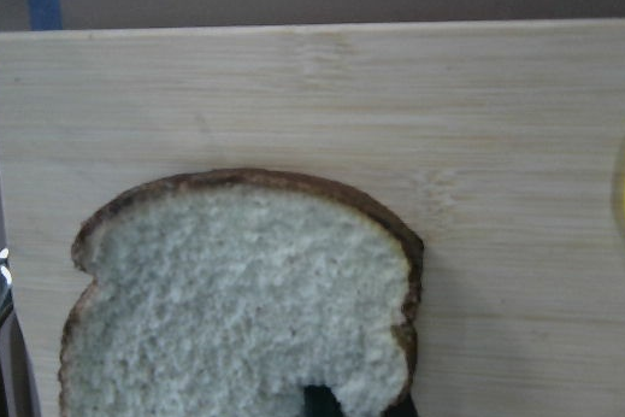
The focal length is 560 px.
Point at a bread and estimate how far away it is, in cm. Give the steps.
Position in the image: (247, 286)
Edge pixels: (64, 338), (414, 338)
Size in the image = 414 − 64 = 350 px
True size ≈ 9.3 cm
Distance from the camera = focal length × true size / size in the image = 560 × 9.3 / 350 = 14.9 cm
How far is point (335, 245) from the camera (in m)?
0.135
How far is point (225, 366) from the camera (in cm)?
14.6
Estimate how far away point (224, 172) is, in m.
0.142
